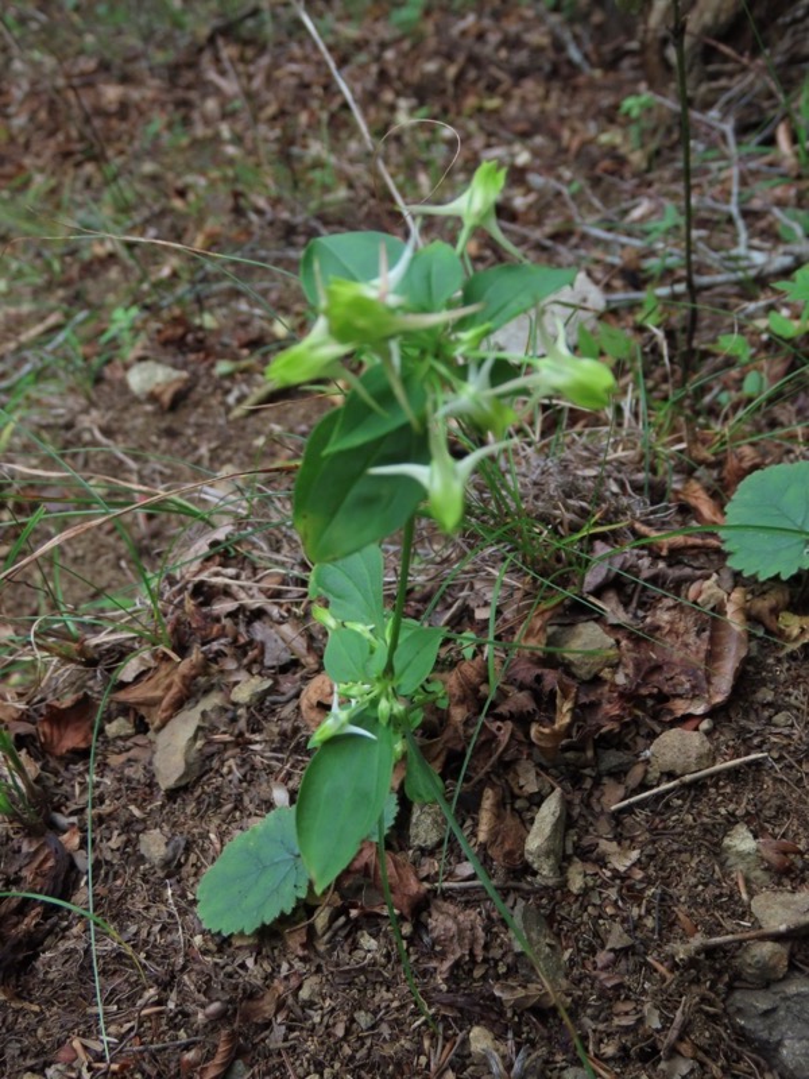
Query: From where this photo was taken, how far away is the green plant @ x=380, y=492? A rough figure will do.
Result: 10in
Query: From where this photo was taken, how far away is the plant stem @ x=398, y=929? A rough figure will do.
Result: 12in
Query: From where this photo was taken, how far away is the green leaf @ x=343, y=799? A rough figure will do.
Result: 12in
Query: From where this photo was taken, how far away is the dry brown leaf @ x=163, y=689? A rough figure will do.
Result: 15in
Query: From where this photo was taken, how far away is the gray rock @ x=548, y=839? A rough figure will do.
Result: 13in
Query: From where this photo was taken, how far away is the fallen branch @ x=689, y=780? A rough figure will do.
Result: 13in
